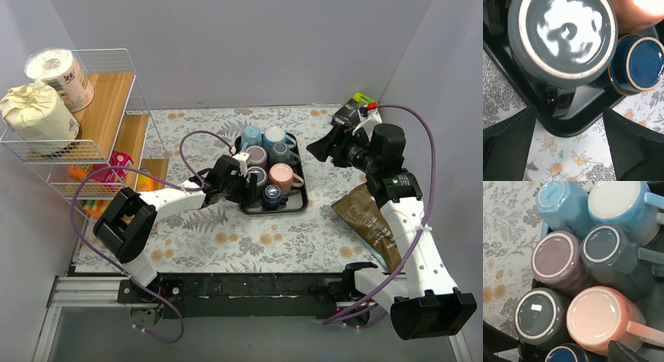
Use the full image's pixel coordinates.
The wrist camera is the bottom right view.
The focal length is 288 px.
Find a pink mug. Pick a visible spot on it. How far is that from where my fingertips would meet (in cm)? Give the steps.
Where the fingertips would meet: pixel (539, 346), depth: about 14.9 cm
Pink mug: pixel (600, 317), depth: about 34.9 cm
Ahead = object depth - fingertip depth = 34.9 - 14.9 = 20.0 cm
Right of the fingertips: about 7.2 cm
Down from the fingertips: about -1.0 cm
Straight-line distance = sqrt(ahead^2 + right^2 + down^2) = sqrt(20.0^2 + 7.2^2 + (-1.0)^2) = 21.3 cm
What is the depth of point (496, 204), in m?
0.66
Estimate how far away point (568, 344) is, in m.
0.38
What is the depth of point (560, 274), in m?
0.40
